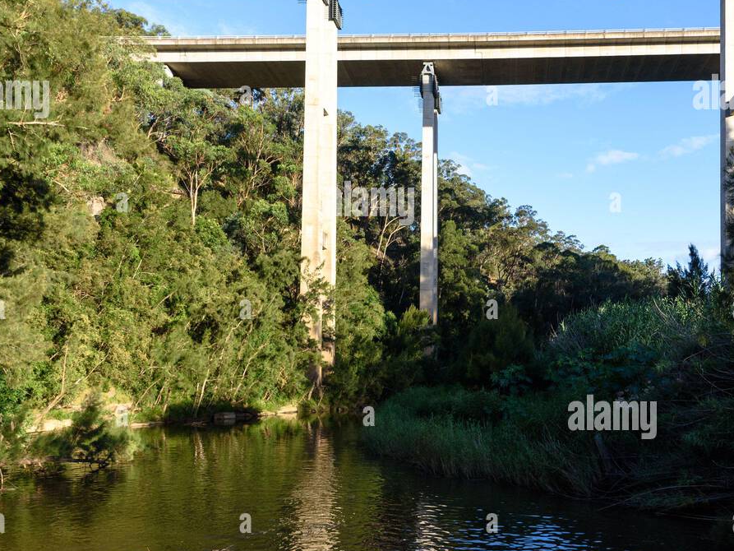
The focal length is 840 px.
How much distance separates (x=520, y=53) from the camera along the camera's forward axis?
36734mm

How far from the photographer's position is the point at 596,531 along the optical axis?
41.9 feet

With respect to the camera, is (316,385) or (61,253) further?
(316,385)

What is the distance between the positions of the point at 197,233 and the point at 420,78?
50.5ft

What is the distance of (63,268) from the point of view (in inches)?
931

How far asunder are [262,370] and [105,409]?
32.7ft

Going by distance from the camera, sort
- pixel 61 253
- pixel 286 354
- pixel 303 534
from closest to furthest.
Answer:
1. pixel 303 534
2. pixel 61 253
3. pixel 286 354

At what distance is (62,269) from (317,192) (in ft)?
34.9

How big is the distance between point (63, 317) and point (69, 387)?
195 cm

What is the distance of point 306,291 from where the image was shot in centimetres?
3096

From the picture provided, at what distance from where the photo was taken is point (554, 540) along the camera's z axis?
12.2m

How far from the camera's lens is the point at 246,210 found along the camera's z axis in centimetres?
3896

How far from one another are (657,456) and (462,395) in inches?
356

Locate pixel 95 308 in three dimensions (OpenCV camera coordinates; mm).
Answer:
(-8057, 982, 25057)

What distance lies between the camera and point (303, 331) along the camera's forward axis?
30.3 m

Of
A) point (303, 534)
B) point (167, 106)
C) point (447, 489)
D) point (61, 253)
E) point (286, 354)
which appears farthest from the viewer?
point (167, 106)

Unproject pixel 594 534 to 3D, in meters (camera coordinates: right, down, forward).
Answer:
(3.38, 3.83, 12.62)

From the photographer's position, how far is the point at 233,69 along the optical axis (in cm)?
3851

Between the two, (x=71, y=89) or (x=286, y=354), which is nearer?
(x=71, y=89)

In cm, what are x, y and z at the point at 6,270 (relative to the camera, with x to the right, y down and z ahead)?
(-776, -10, 1816)

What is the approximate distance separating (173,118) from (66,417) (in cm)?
1823

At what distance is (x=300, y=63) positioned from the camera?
37590mm
